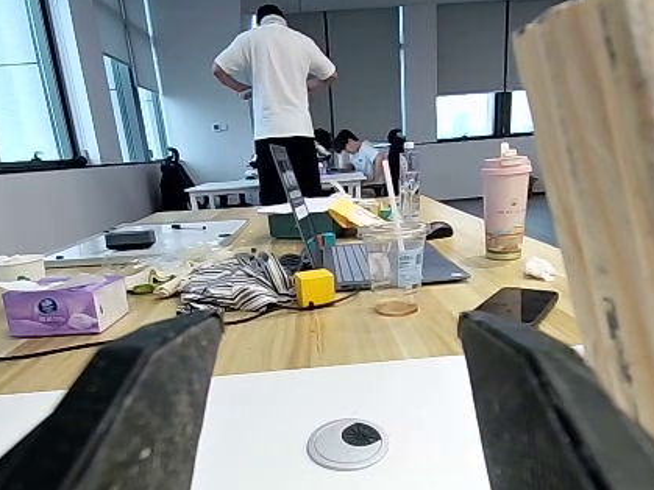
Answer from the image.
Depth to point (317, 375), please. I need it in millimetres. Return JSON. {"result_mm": 430}
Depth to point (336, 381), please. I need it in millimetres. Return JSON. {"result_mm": 418}
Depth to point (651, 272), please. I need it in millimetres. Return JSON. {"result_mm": 100}
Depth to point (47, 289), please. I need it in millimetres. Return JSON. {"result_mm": 627}
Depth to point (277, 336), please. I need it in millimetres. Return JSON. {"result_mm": 564}
